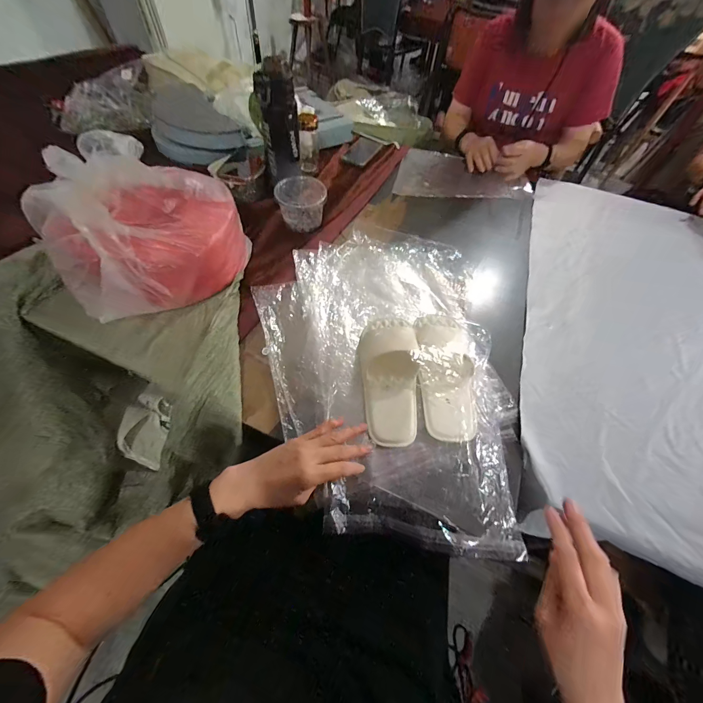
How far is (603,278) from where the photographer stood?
0.687 m

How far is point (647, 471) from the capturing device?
459mm

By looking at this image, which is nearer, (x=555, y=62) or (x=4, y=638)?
(x=4, y=638)

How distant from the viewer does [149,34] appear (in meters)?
1.385

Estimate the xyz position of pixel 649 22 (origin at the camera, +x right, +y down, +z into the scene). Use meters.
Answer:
(1.230, -1.360, 1.239)

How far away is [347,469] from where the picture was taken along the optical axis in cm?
38.1

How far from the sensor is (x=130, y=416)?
72.2cm

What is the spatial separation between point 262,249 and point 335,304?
0.224 meters

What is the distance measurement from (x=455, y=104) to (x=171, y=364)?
1127 mm

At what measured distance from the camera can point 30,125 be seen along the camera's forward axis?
2.688ft

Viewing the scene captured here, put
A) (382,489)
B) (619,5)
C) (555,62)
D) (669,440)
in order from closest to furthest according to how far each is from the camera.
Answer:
1. (382,489)
2. (669,440)
3. (555,62)
4. (619,5)

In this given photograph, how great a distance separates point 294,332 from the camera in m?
0.534

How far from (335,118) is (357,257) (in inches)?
22.07

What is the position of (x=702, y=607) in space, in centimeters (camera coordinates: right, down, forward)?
(54.9, 40.1, 46.9)

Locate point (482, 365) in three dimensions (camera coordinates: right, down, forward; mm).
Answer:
(219, 23, 504)

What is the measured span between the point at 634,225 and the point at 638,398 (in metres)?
0.566

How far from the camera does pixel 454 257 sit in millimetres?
644

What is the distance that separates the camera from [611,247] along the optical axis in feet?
2.502

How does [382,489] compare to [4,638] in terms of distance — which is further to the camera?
[382,489]

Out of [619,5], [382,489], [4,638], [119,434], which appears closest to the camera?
[4,638]

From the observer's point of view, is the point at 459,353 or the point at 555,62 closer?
the point at 459,353

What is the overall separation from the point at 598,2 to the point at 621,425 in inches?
36.74

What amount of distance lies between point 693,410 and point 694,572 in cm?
26.1
